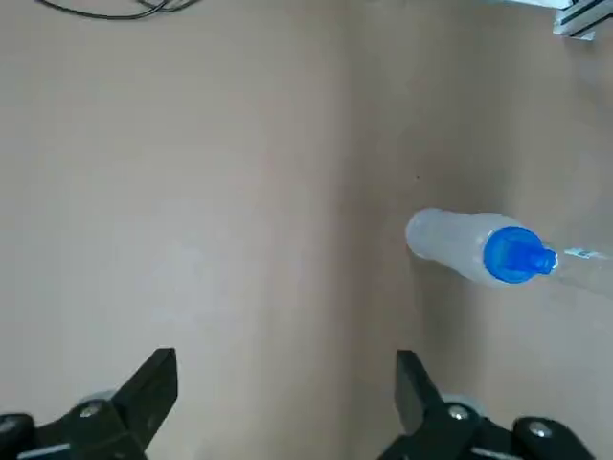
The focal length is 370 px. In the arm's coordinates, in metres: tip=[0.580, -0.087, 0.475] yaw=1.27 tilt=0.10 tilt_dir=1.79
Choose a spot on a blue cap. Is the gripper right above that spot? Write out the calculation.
Blue cap: at (515, 256)
Spot straight below the gripper: (283, 244)
Error right in the image: about 0.245 m
Error up in the image: about 0.009 m, after correcting for the viewing angle (in raw pixels, the point is below the landing spot)
Image right, in the arm's axes = (cos(yaw), sin(yaw)) = (cos(1.27), sin(1.27)) = (0.296, 0.955)
Image up, in the arm's axes = (-sin(yaw), cos(yaw)) = (-0.955, 0.296)
Move = error right * image right + error up * image up = 0.245 * (0.296, 0.955) + 0.009 * (-0.955, 0.296) = (0.064, 0.237) m
New position = tip + move = (0.580, -0.087) + (0.064, 0.237) = (0.644, 0.150) m
Length of the move = sqrt(0.064^2 + 0.237^2) = 0.245 m
Lined up (within 0.02 m)? 0.245 >= 0.02, so no
